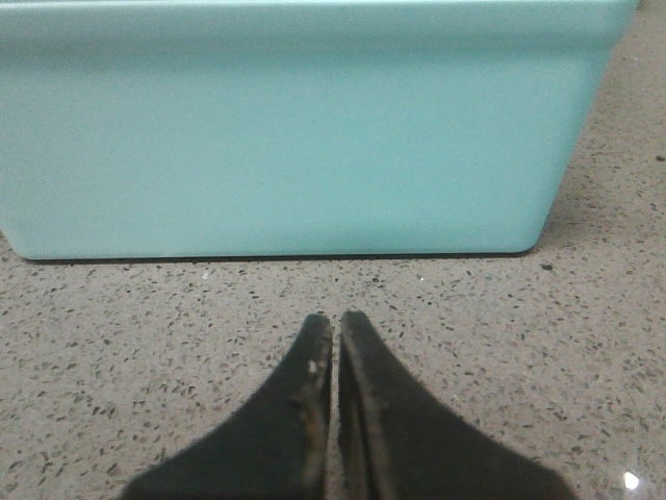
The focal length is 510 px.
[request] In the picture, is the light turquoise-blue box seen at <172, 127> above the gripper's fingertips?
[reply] yes
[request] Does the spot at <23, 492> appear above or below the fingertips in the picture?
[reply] below
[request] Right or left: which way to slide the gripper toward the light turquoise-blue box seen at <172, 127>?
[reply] left
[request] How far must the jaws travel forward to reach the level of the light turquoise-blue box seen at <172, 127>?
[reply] about 0.081 metres
